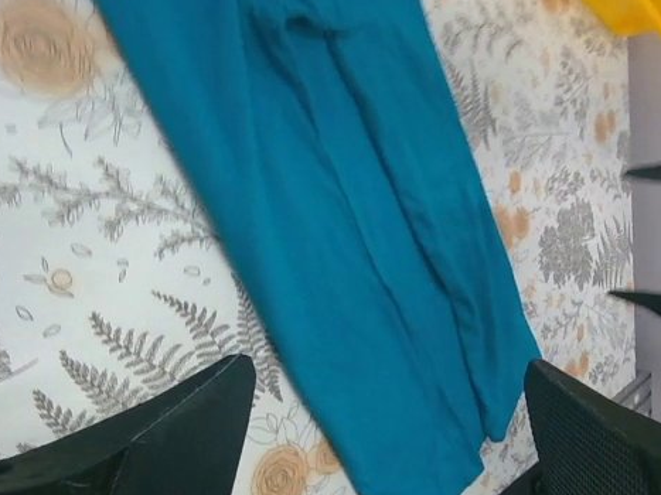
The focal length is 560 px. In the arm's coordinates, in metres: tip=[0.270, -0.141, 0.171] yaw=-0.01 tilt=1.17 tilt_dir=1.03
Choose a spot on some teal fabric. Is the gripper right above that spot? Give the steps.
Teal fabric: at (289, 74)
Going straight down, the gripper lands at: (124, 346)
Gap right in the picture ~ 0.079 m
Gap up in the picture ~ 0.146 m
Picture right, in the arm's axes = (cos(yaw), sin(yaw)) = (cos(-0.01), sin(-0.01)) = (1.000, -0.010)
Picture up, in the arm's axes = (-sin(yaw), cos(yaw)) = (0.010, 1.000)
Move = gap right * picture right + gap up * picture up = 0.079 * (1.000, -0.010) + 0.146 * (0.010, 1.000) = (0.080, 0.145) m
Goal = tip + move = (0.270, -0.141) + (0.080, 0.145) = (0.350, 0.004) m
Length of the move = sqrt(0.080**2 + 0.145**2) = 0.166 m
Lined up (within 0.02 m)? 0.166 >= 0.02, so no
